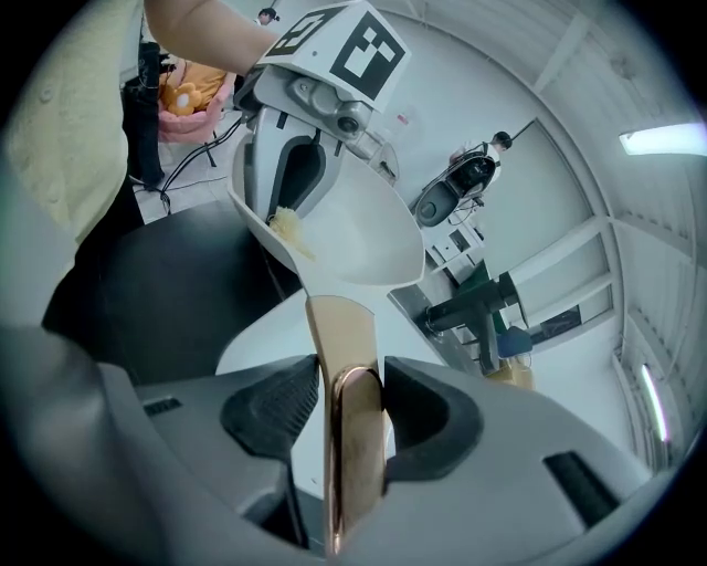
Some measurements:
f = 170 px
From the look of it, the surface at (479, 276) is 205 centimeters from the camera.
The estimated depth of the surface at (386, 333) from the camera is 27 centimeters.
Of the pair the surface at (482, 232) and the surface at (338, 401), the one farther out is the surface at (482, 232).
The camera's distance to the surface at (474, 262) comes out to 247 centimeters.
